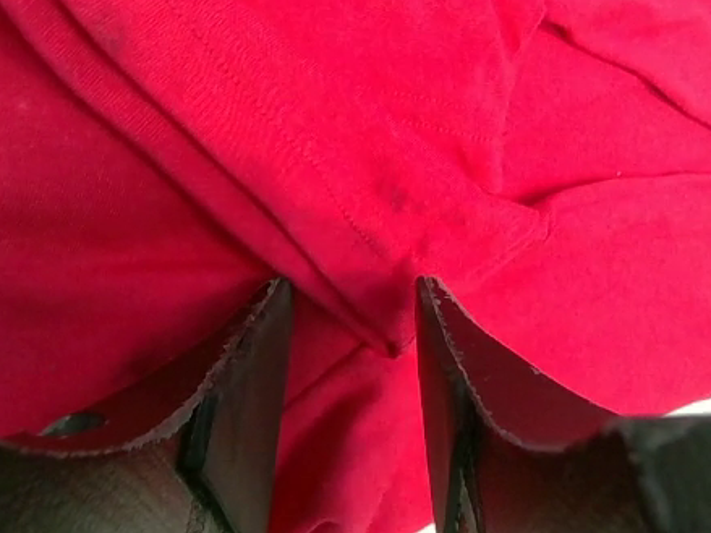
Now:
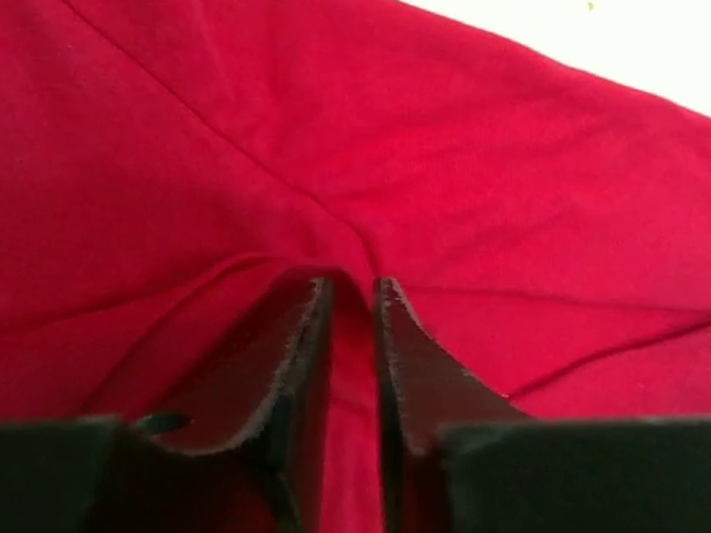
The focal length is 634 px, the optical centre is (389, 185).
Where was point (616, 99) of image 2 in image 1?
out of view
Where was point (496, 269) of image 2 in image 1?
[630, 49]
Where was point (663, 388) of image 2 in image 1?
out of view
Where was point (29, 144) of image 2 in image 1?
out of view
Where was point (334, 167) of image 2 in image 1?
out of view
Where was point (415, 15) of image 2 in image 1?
out of view
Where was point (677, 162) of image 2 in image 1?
out of view
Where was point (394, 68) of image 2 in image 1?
out of view
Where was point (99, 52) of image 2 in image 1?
out of view
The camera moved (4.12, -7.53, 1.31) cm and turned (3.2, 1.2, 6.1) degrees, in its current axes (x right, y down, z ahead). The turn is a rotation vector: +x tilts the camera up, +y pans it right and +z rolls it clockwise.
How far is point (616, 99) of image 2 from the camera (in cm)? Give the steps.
Same point in image 1: out of view, so can't triangulate
Depth by eye ≈ 26.7 cm
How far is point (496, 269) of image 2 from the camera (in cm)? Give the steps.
Same point in image 1: (630, 49)
Lens distortion: small
With the camera's turn undone = (630, 49) rotated by (-3.2, -1.2, -6.1) degrees = (599, 63)
Parallax in y = 63 - 269 = -206 px
Pixels from centre = 63 - 185 = -122 px
Depth = (focal length * move down - pixels from centre * move ahead) / parallax = (634 * (-7.53) - (-122) * 1.31) / (-206) = (-4774.02 - (-159.82)) / (-206) = -4614.2 / (-206) = 22.4 cm
